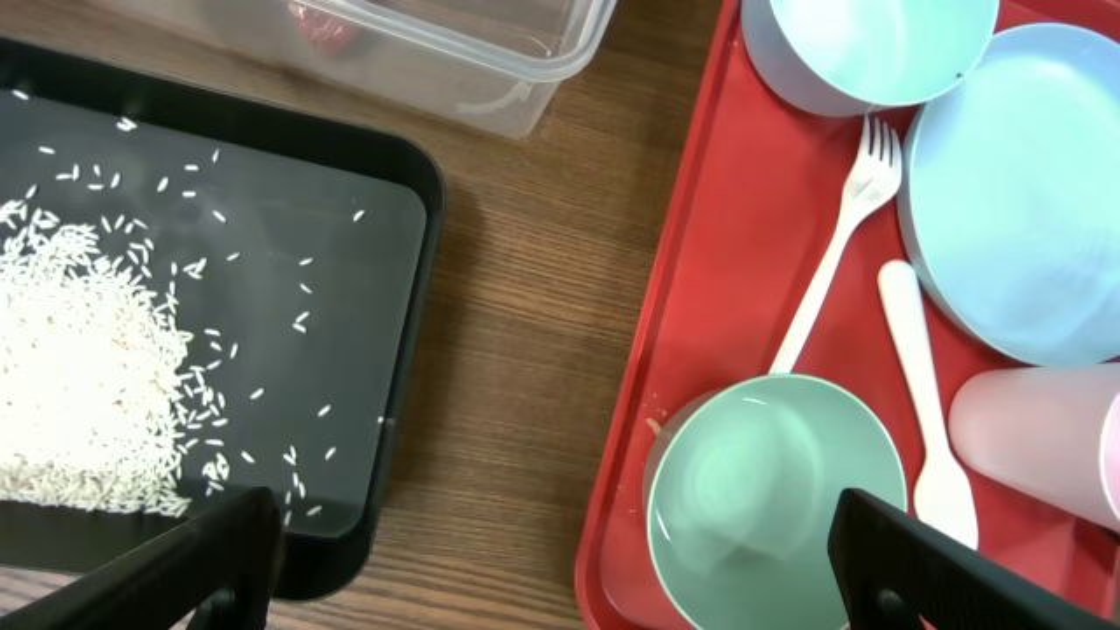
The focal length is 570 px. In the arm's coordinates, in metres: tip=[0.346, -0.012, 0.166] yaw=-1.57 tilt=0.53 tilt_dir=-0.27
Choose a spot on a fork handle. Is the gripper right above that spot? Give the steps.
Fork handle: pixel (811, 305)
Going straight down, the gripper lands at: (498, 405)
Error right in the picture ~ 0.157 m
Error up in the picture ~ 0.051 m
Picture right, in the arm's axes = (cos(yaw), sin(yaw)) = (cos(-1.57), sin(-1.57)) = (0.001, -1.000)
Picture up, in the arm's axes = (-sin(yaw), cos(yaw)) = (1.000, 0.001)
Move = error right * picture right + error up * picture up = 0.157 * (0.001, -1.000) + 0.051 * (1.000, 0.001) = (0.051, -0.157) m
Target = tip + move = (0.346, -0.012) + (0.051, -0.157) = (0.397, -0.169) m
Distance to move = sqrt(0.051**2 + (-0.157)**2) = 0.165 m
Lined up (within 0.02 m)? 0.165 >= 0.02, so no
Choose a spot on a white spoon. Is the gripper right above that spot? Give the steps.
White spoon: pixel (942, 490)
Going straight down, the gripper lands at: (498, 405)
Error right in the picture ~ 0.234 m
Error up in the picture ~ -0.045 m
Picture right, in the arm's axes = (cos(yaw), sin(yaw)) = (cos(-1.57), sin(-1.57)) = (0.001, -1.000)
Picture up, in the arm's axes = (-sin(yaw), cos(yaw)) = (1.000, 0.001)
Move = error right * picture right + error up * picture up = 0.234 * (0.001, -1.000) + (-0.045) * (1.000, 0.001) = (-0.045, -0.234) m
Target = tip + move = (0.346, -0.012) + (-0.045, -0.234) = (0.301, -0.246) m
Distance to move = sqrt((-0.045)**2 + (-0.234)**2) = 0.238 m
Lined up (within 0.02 m)? 0.238 >= 0.02, so no
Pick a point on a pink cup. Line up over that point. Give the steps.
Pink cup: pixel (1033, 413)
Going straight down, the gripper lands at: (498, 405)
Error right in the picture ~ 0.241 m
Error up in the picture ~ 0.001 m
Picture right, in the arm's axes = (cos(yaw), sin(yaw)) = (cos(-1.57), sin(-1.57)) = (0.001, -1.000)
Picture up, in the arm's axes = (-sin(yaw), cos(yaw)) = (1.000, 0.001)
Move = error right * picture right + error up * picture up = 0.241 * (0.001, -1.000) + 0.001 * (1.000, 0.001) = (0.001, -0.241) m
Target = tip + move = (0.346, -0.012) + (0.001, -0.241) = (0.347, -0.253) m
Distance to move = sqrt(0.001**2 + (-0.241)**2) = 0.241 m
Lined up to begin with (within 0.02 m)? 0.241 >= 0.02, so no
